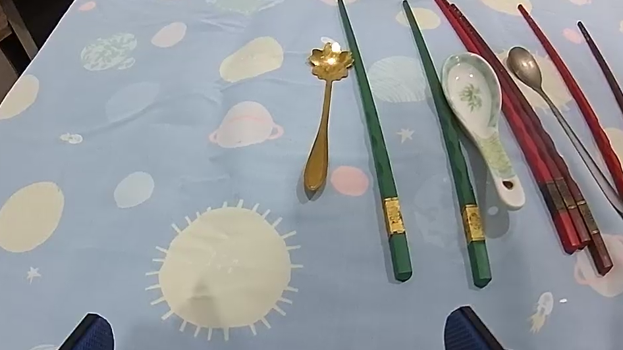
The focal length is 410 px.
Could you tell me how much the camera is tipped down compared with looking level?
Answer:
53 deg
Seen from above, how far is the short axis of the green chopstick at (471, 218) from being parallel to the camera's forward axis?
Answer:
84 deg
